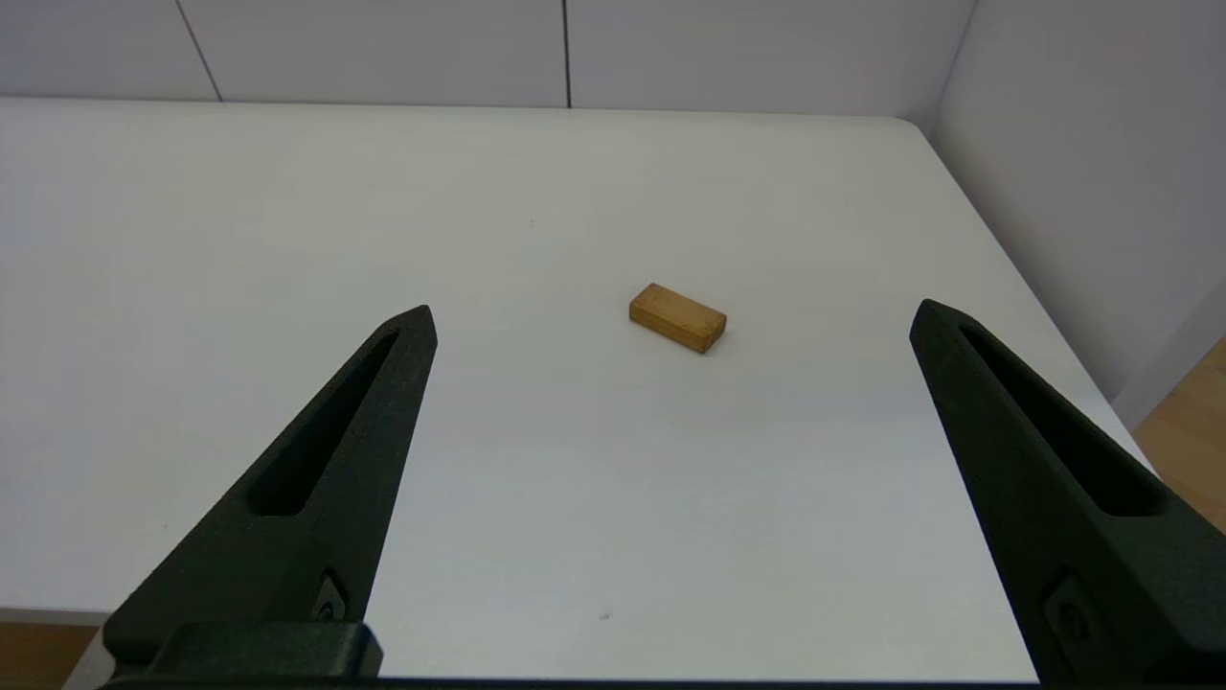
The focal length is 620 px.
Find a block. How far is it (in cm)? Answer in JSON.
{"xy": [683, 319], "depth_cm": 39.8}
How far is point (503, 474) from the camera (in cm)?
33.1
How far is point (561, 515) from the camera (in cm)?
31.4
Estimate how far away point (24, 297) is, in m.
0.44
